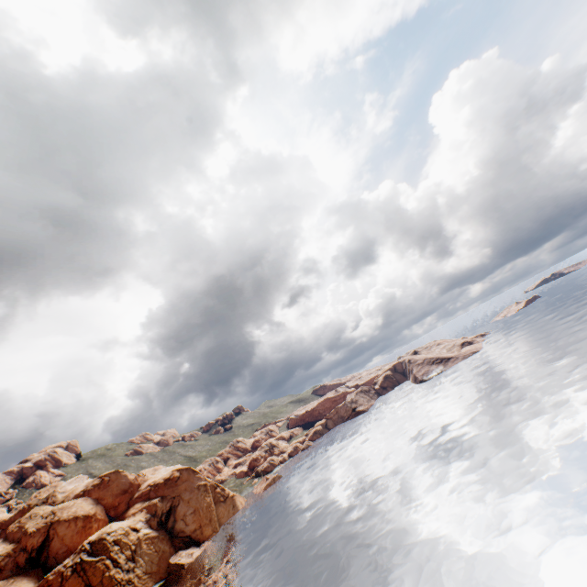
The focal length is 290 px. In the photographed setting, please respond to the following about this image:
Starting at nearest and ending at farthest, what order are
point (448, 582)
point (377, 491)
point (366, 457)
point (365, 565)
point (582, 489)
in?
1. point (448, 582)
2. point (582, 489)
3. point (365, 565)
4. point (377, 491)
5. point (366, 457)

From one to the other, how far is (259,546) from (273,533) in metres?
3.49

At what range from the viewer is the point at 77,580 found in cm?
6384

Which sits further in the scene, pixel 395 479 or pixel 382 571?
pixel 395 479

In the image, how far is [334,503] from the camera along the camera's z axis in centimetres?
5744

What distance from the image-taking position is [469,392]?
77438 millimetres

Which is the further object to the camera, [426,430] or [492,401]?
[426,430]

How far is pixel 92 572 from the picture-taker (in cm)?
6481

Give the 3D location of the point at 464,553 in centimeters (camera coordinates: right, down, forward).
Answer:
(1725, 2622, 2959)

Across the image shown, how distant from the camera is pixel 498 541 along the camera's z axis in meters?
28.8

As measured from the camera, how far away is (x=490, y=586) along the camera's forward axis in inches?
984

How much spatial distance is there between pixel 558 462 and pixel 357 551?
27324 millimetres

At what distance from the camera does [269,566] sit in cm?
4797

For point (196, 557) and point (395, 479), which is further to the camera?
point (196, 557)

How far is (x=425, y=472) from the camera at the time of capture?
49.5 meters

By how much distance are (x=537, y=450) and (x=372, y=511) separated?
25.3 metres

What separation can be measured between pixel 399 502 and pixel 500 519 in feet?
55.7

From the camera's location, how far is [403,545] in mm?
35594

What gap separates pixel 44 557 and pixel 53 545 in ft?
11.2

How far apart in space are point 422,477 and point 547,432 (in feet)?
63.7

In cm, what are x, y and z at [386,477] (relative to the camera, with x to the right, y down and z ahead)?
(1767, 3491, 5572)

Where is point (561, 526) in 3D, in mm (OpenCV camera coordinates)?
(24423, 21166, 26719)

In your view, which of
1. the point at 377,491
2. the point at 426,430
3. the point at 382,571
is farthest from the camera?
the point at 426,430
